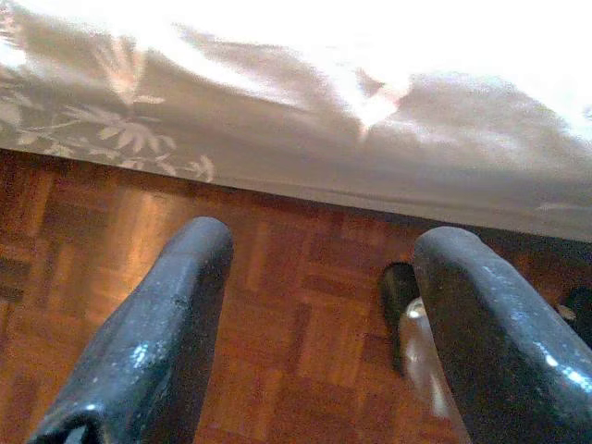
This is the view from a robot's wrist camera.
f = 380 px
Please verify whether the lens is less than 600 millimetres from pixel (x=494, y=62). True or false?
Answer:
true
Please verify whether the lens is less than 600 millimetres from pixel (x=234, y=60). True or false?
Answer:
true
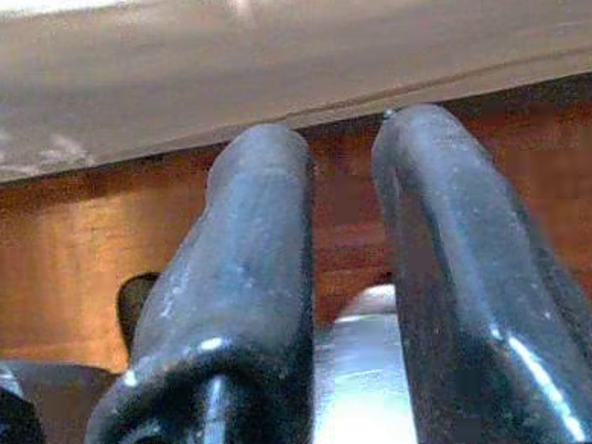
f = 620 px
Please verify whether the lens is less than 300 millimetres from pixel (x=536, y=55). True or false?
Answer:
false
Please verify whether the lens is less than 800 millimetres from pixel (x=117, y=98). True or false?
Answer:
true
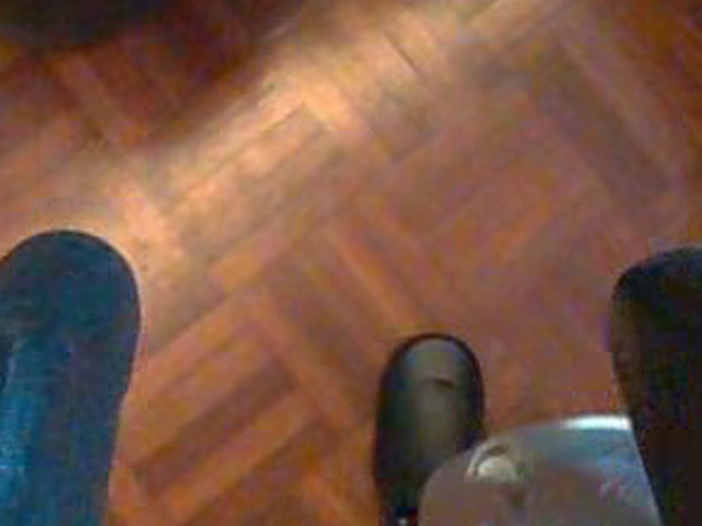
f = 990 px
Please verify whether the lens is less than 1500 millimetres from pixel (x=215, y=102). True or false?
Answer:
true
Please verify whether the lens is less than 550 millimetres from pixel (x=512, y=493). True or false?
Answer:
true
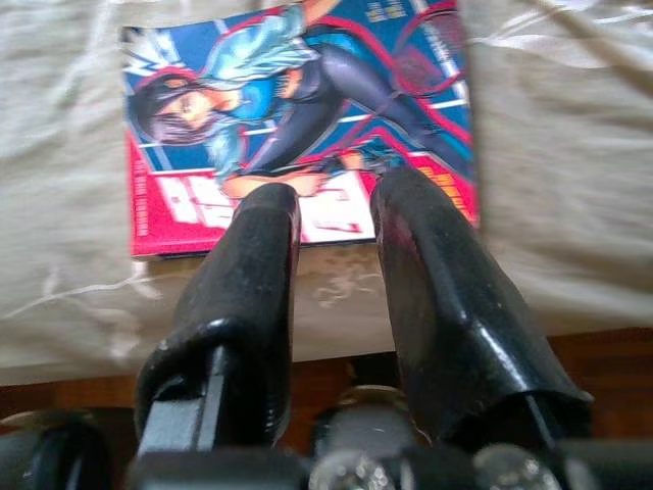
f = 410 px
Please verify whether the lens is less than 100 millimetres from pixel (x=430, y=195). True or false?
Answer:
true
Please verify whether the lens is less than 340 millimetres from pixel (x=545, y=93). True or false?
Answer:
true
